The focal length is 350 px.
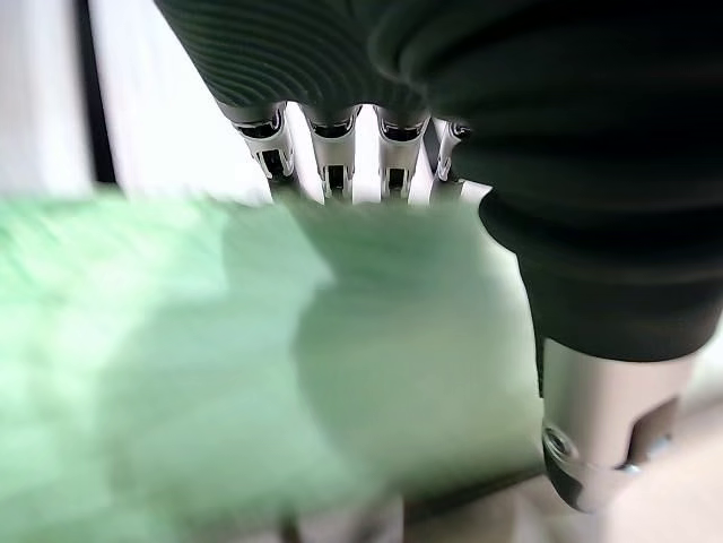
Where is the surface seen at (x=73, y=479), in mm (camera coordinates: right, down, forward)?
(-70, 44, 84)

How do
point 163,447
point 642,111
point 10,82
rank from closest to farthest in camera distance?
1. point 642,111
2. point 163,447
3. point 10,82

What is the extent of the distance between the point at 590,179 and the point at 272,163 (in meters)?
0.111

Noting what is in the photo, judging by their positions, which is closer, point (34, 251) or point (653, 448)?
point (653, 448)

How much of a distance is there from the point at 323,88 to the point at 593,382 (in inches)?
3.00

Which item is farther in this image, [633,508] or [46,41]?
[46,41]

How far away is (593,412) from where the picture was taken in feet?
0.202

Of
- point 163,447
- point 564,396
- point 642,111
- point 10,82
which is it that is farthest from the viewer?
point 10,82

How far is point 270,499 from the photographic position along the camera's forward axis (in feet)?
0.305

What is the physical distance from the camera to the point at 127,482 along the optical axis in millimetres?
84

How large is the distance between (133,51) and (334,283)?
142mm

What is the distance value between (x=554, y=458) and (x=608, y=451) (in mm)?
10

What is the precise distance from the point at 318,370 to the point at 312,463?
2.4 centimetres

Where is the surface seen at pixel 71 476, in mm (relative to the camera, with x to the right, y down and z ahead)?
(-70, 43, 84)

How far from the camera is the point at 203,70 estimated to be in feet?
0.259

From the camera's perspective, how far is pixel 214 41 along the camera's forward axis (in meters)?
0.066

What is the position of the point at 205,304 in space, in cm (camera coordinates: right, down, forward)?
(-5.1, 0.3, 11.1)

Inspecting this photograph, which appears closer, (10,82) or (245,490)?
(245,490)

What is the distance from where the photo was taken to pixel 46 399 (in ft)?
0.287

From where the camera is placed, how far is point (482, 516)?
0.098m

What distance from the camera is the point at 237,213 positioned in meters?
0.113

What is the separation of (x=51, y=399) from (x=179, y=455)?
34 millimetres

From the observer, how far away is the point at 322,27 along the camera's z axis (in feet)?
0.189
